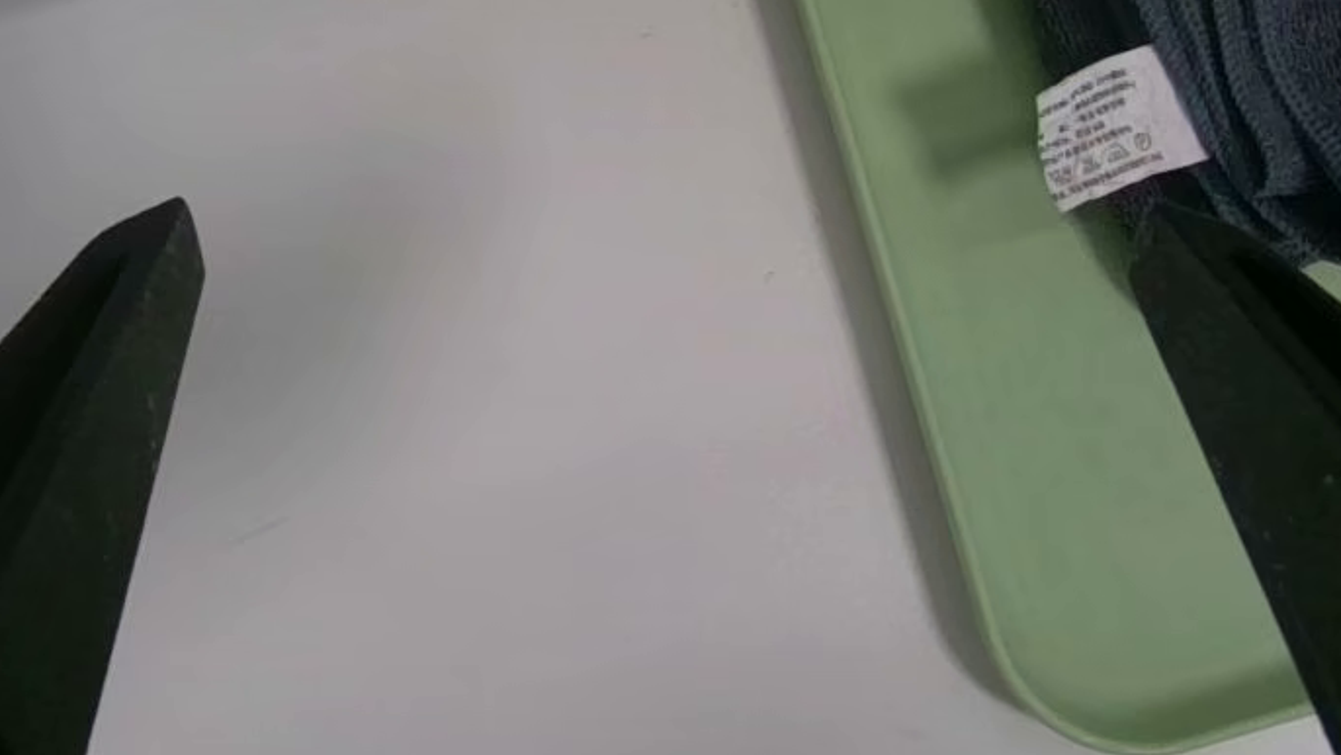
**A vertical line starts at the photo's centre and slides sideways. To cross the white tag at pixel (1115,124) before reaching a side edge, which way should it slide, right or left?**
right

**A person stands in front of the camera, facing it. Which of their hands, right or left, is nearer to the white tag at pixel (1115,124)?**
left

